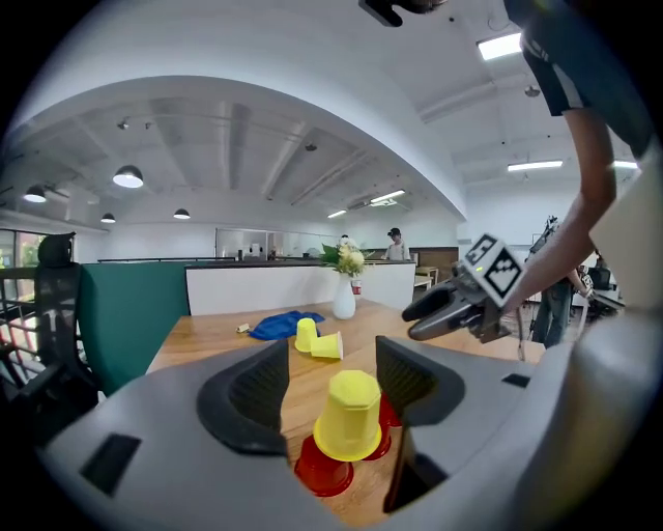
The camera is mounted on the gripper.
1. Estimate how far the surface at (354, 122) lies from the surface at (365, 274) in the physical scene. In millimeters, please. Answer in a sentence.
The vector from the surface at (365, 274) to the surface at (354, 122) has a length of 1236 mm.
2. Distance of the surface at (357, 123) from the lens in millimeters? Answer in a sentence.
The surface at (357, 123) has a depth from the camera of 1035 mm.
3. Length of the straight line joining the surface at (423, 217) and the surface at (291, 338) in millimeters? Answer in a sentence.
The real-world distance between the surface at (423, 217) and the surface at (291, 338) is approximately 5046 mm.
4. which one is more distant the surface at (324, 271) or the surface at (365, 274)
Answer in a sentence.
In terms of distance to the camera, between the surface at (324, 271) and the surface at (365, 274) the larger belongs to the surface at (365, 274).
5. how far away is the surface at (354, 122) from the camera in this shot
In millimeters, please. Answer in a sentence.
The surface at (354, 122) lies at roughly 1015 mm from the camera.
